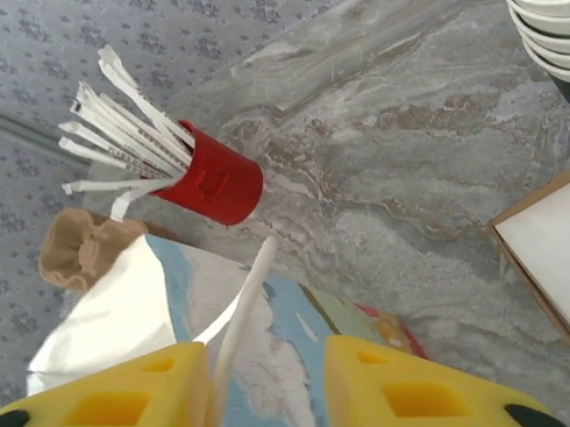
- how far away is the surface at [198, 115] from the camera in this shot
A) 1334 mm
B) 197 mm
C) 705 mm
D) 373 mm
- C
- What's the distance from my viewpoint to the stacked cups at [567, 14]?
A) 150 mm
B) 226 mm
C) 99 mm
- B
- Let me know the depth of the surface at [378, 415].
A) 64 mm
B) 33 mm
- A
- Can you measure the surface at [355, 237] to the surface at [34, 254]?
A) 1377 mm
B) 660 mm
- B
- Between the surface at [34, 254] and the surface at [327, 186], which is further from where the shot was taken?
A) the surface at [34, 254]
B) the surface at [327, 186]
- A
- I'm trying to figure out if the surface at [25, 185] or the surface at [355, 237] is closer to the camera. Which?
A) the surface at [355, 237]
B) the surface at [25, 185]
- A
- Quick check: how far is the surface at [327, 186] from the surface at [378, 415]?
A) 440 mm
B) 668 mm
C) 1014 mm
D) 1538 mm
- A
